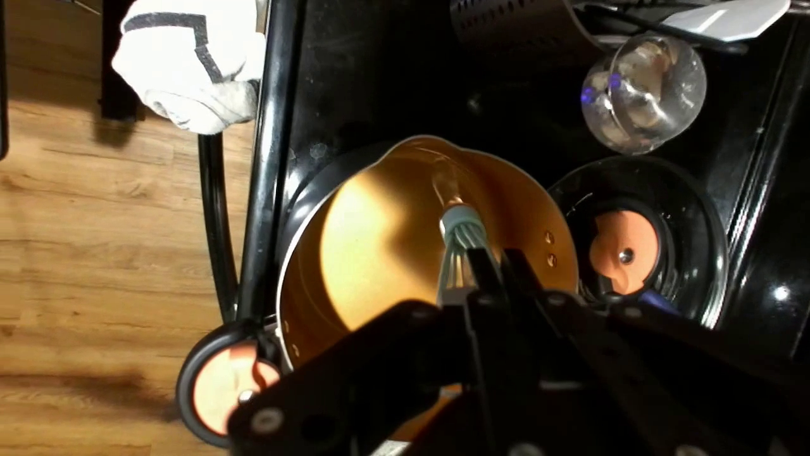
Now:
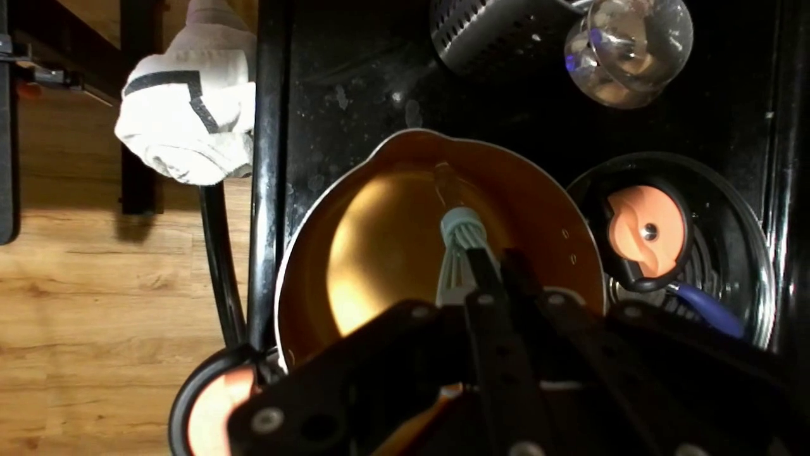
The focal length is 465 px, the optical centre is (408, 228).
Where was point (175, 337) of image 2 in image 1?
[152, 246]
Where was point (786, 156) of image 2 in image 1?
[765, 172]
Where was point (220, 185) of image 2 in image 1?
[220, 134]
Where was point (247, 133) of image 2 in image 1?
[250, 82]
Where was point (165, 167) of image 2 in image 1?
[165, 111]
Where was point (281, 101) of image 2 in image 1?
[291, 66]
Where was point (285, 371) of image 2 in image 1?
[281, 343]
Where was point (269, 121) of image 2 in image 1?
[277, 86]
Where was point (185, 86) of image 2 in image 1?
[190, 30]
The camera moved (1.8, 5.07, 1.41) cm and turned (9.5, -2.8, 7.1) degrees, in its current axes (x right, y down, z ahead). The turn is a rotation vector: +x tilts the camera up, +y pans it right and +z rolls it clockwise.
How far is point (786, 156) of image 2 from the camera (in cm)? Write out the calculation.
Same point in image 1: (765, 172)
Lens distortion: small
With the camera's turn undone = (765, 172) rotated by (-9.5, 2.8, -7.1) degrees = (792, 202)
Shift in y = 202 - 156 = 46 px
Pixels from centre = 202 - 228 = -26 px
Depth = (focal length × move down - pixels from centre × move ahead) / shift = (465 × 5.07 - (-26) × 1.41) / 46 = (2357.55 - (-36.66)) / 46 = 2394.21 / 46 = 52.0 cm
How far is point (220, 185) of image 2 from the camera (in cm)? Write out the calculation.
Same point in image 1: (220, 134)
Lens distortion: small
With the camera's turn undone = (220, 134) rotated by (-9.5, 2.8, -7.1) degrees = (243, 235)
Shift in y = 235 - 185 = 50 px
Pixels from centre = 235 - 228 = 7 px
Depth = (focal length × move down - pixels from centre × move ahead) / shift = (465 × 5.07 - 7 × 1.41) / 50 = (2357.55 - 9.87) / 50 = 2347.68 / 50 = 47.0 cm
